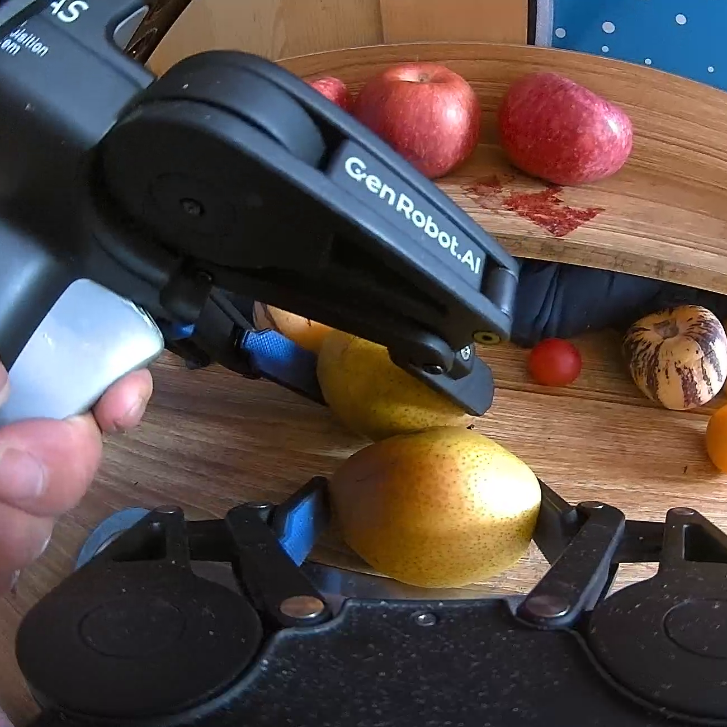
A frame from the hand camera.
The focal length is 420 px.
Measured from the camera, the farther of the striped melon and the small red tomato at (555, 362) is the small red tomato.
The real-world distance between the small red tomato at (555, 362) and the striped melon at (676, 349) is approximately 6 cm.
